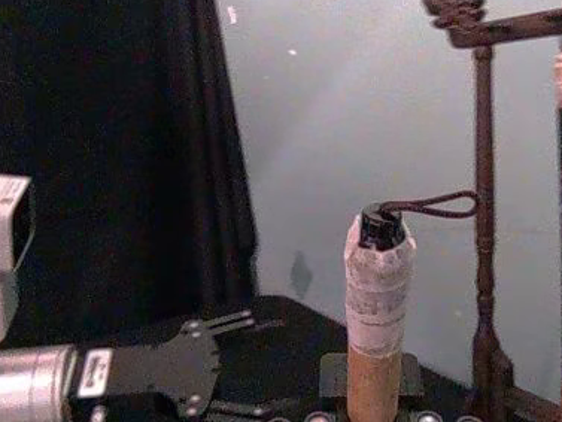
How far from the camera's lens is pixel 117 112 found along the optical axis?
937 mm

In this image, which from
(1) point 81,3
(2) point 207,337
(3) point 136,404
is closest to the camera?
(3) point 136,404

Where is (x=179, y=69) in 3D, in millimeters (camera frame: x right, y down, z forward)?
(-161, -229, 956)

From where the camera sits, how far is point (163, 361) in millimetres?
420

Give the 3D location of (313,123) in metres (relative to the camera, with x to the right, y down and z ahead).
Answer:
(0.044, -0.116, 0.772)

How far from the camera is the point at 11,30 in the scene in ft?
2.845

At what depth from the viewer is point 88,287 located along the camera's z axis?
0.945m

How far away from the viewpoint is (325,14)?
69.9cm

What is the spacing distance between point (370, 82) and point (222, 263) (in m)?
0.463

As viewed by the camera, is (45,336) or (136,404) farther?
(45,336)

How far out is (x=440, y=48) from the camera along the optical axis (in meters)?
0.543

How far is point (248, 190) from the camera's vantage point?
993 millimetres

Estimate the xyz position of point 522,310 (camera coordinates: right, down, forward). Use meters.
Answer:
(0.217, 0.090, 0.512)

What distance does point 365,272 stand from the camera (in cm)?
10.9

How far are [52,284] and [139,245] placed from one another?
0.447 feet

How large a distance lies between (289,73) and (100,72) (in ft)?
1.023

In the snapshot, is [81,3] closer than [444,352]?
No

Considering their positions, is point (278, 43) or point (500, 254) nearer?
point (500, 254)

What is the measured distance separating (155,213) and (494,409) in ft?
2.289

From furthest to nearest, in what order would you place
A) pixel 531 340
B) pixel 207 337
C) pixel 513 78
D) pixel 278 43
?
1. pixel 278 43
2. pixel 531 340
3. pixel 513 78
4. pixel 207 337

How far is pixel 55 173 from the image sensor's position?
0.911 m

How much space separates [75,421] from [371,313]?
351mm

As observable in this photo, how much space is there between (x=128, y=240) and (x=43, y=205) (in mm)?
135
